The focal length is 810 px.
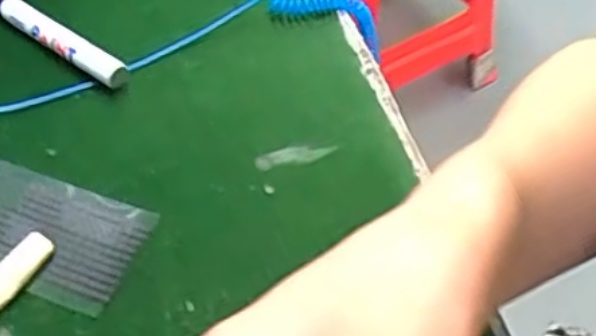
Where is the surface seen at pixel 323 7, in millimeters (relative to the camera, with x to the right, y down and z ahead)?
(15, -95, 481)

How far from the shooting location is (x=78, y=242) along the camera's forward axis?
0.381 m

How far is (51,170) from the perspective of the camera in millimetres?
412

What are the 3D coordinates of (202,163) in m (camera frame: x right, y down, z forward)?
(-0.049, -0.002, 0.413)

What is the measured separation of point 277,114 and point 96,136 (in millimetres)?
98

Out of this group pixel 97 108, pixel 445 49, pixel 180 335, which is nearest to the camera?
pixel 180 335

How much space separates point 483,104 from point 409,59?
249 millimetres

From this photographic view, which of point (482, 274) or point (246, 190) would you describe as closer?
point (482, 274)

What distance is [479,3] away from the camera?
1.345 meters

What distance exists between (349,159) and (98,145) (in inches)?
5.14

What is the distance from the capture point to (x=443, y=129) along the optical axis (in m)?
1.448

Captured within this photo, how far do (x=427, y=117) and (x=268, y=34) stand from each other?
99.1 centimetres

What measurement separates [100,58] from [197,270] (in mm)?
140

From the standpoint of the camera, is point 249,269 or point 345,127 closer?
point 249,269

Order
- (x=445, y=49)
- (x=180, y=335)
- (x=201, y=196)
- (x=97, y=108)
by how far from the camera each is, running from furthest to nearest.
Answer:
(x=445, y=49) → (x=97, y=108) → (x=201, y=196) → (x=180, y=335)

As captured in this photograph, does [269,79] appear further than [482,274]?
Yes

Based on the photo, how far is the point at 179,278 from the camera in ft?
1.214

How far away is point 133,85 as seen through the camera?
1.459ft

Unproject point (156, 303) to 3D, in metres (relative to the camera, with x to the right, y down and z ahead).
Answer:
(-0.063, 0.060, 0.362)

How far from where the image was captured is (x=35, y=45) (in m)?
0.462

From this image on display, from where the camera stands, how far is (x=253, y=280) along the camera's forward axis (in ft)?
1.223

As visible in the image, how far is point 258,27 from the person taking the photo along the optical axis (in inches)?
18.71

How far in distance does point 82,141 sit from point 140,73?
0.055 metres
